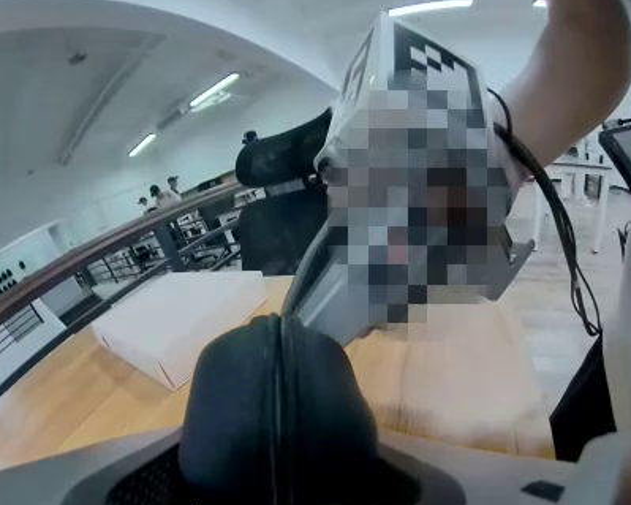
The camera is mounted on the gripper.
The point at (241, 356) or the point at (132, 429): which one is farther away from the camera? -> the point at (132, 429)
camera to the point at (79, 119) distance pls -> 270.3 centimeters
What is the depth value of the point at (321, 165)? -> 15.4 centimeters
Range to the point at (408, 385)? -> 21.4 centimeters
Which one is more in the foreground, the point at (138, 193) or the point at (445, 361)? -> the point at (445, 361)
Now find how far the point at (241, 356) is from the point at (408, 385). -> 20.3 centimeters
